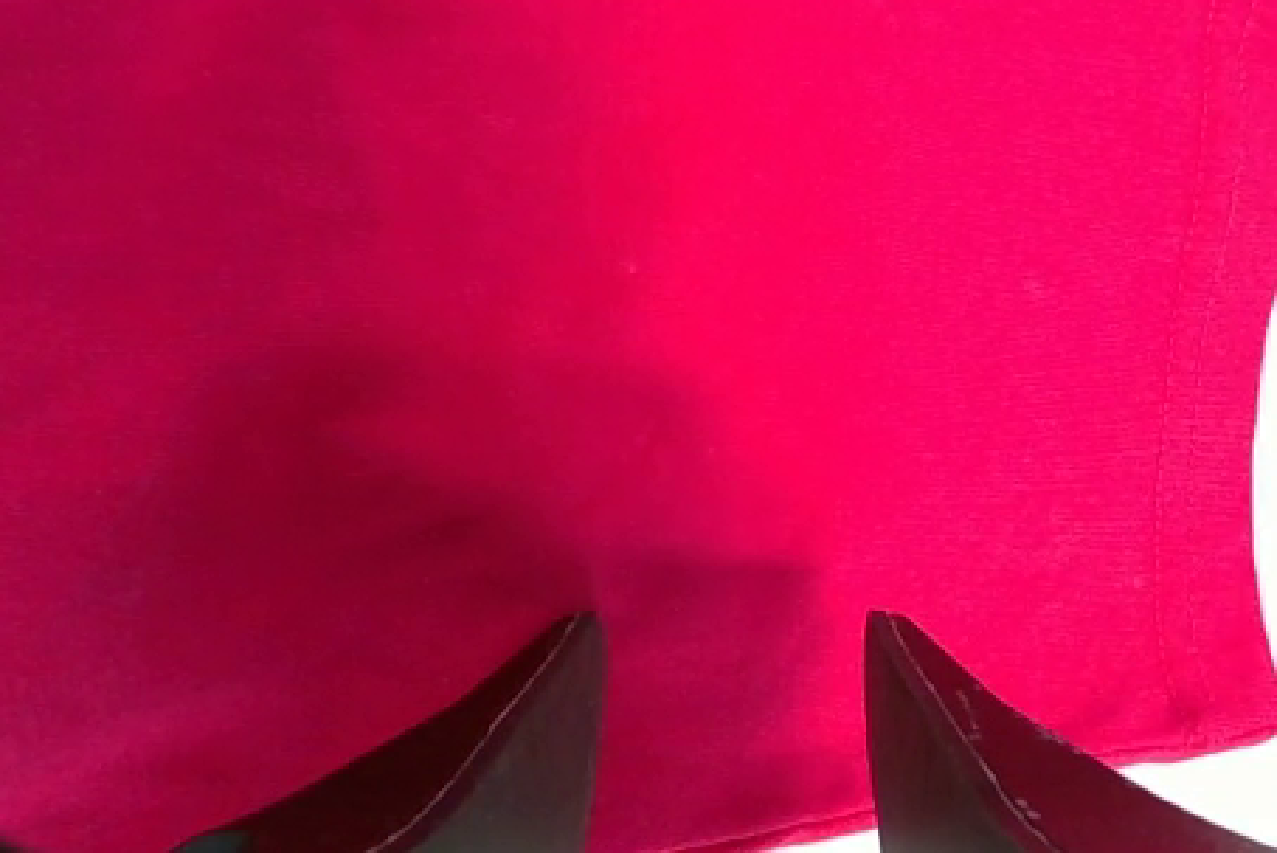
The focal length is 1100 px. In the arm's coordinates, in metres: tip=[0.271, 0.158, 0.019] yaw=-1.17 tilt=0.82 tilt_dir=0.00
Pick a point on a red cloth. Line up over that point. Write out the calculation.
Red cloth: at (398, 243)
Going straight down, the gripper lands at: (698, 626)
Offset right in the picture ≈ -0.040 m
Offset up in the picture ≈ 0.053 m
Picture right, in the arm's axes = (cos(yaw), sin(yaw)) = (cos(-1.17), sin(-1.17)) = (0.390, -0.921)
Picture up, in the arm's axes = (-sin(yaw), cos(yaw)) = (0.921, 0.390)
Move = offset right * picture right + offset up * picture up = -0.040 * (0.390, -0.921) + 0.053 * (0.921, 0.390) = (0.033, 0.058) m
Target = tip + move = (0.271, 0.158) + (0.033, 0.058) = (0.304, 0.216) m
Distance to move = sqrt(0.033^2 + 0.058^2) = 0.067 m
Lined up already (within 0.02 m)? 0.067 >= 0.02, so no
